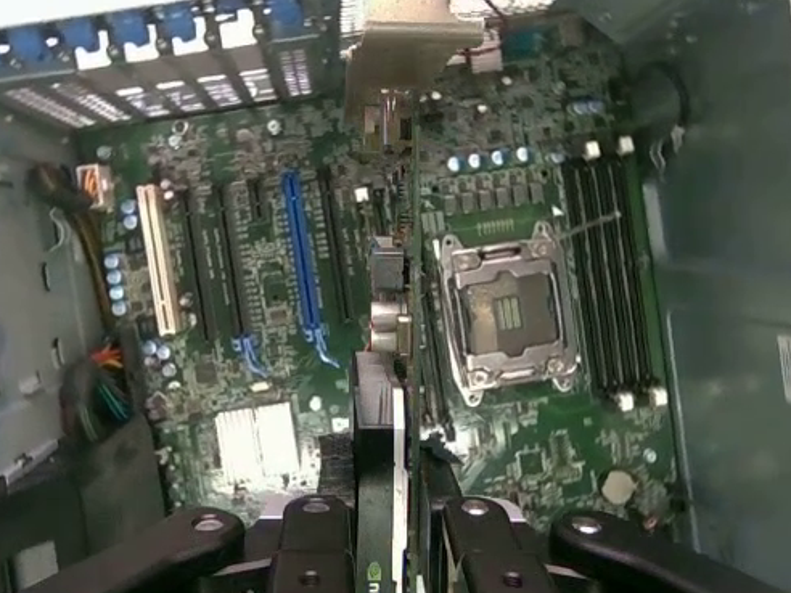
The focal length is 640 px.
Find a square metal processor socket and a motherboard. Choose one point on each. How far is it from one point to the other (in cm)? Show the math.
Square metal processor socket: pixel (510, 335), depth ~ 37.4 cm
Motherboard: pixel (253, 217), depth ~ 36.5 cm
Difference across the image ~ 16.5 cm
Depth difference = 37.4 - 36.5 = 0.9 cm
Total distance = sqrt(difference across the image**2 + depth difference**2) = sqrt(16.5**2 + 0.9**2) = 16.5 cm
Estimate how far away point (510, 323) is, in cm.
37.4
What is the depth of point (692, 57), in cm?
30.7
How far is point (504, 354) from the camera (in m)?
0.374
